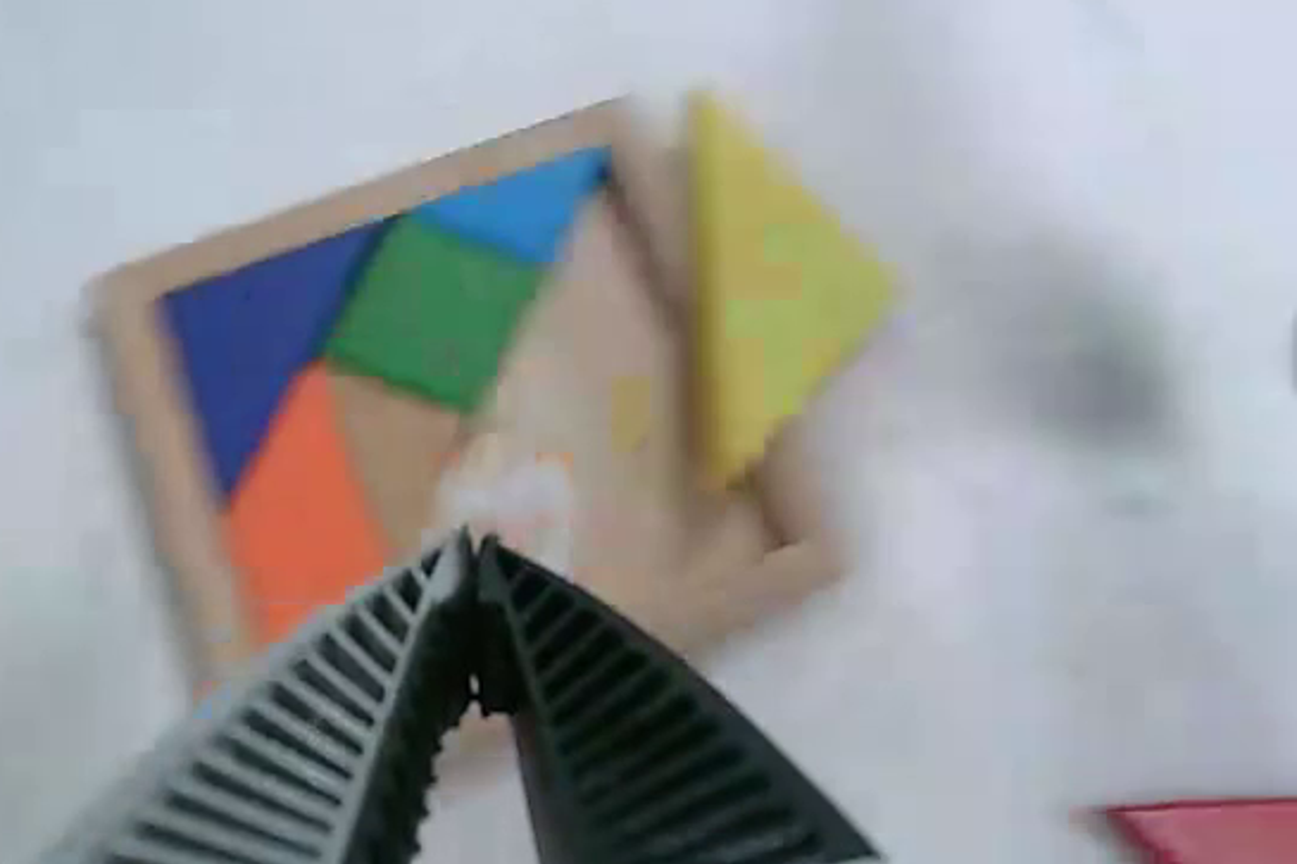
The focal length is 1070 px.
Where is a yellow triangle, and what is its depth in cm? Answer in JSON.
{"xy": [774, 282], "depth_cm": 23.3}
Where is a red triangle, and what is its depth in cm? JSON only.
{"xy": [1226, 862], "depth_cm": 21.0}
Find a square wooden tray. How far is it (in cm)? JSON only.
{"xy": [134, 403], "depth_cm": 21.8}
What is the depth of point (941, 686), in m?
0.218
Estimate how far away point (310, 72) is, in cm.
25.2
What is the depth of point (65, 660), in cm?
20.4
